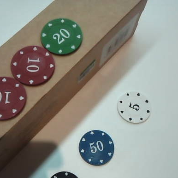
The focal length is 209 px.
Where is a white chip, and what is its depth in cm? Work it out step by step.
Position in the image: (134, 107)
Edges: (117, 107), (150, 107)
Apparent size = 150 - 117 = 33 px
True size ≈ 3.8 cm
Distance = focal length × true size / apparent size = 209 × 3.8 / 33 = 24.1 cm
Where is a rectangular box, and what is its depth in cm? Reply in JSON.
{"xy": [38, 107], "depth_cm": 18.5}
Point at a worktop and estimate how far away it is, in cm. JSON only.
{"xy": [176, 175], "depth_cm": 22.2}
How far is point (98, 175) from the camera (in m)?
0.222
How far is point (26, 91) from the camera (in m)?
0.179
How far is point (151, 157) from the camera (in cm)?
22.7
